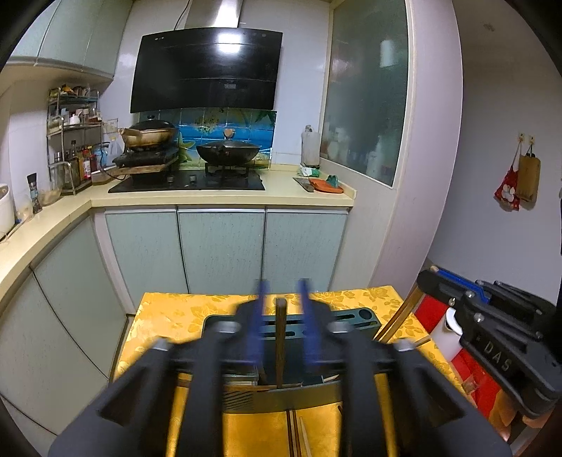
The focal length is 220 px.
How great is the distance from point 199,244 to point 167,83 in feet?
3.006

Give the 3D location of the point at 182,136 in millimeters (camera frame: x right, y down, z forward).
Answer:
(-603, -596, 1143)

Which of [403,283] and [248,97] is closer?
[403,283]

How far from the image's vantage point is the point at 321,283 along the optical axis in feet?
3.751

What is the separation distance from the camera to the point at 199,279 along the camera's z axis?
969mm

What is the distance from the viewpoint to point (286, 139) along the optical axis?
4.252ft

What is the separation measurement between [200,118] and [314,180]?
789mm

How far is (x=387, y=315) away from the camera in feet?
1.502

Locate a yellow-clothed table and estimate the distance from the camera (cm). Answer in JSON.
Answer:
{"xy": [176, 309], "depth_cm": 41.4}

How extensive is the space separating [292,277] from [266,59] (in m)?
1.208

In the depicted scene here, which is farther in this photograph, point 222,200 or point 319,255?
point 319,255

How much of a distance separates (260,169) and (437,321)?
49.17 inches

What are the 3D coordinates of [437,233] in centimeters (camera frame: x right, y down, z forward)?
(159.8, -0.5, 177.7)

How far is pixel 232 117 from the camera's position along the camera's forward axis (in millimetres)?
1158

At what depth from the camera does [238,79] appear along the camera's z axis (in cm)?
95.1

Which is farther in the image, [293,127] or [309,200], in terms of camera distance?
[293,127]

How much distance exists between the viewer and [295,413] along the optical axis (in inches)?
9.76

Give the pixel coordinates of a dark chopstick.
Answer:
(281, 338)

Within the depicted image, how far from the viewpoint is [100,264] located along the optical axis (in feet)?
2.536

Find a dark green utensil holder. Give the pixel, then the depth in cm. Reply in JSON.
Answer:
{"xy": [355, 318], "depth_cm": 24.3}
